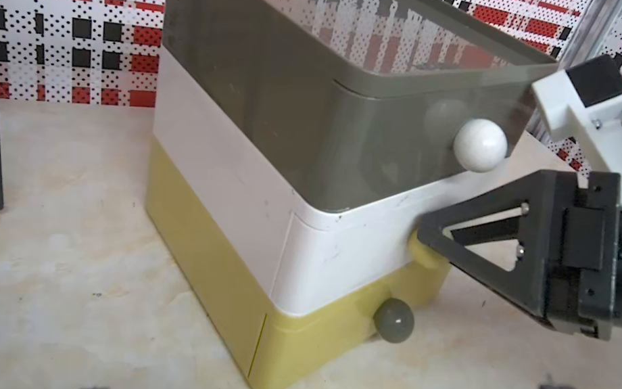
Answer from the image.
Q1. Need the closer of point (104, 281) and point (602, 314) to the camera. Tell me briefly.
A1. Point (602, 314) is nearer the lens.

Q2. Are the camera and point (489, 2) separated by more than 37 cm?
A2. yes

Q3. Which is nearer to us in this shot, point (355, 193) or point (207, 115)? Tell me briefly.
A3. That's point (355, 193).

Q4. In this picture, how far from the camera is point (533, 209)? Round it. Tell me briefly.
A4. 23 cm, roughly.

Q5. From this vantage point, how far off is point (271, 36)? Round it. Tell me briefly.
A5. Roughly 22 cm from the viewpoint.

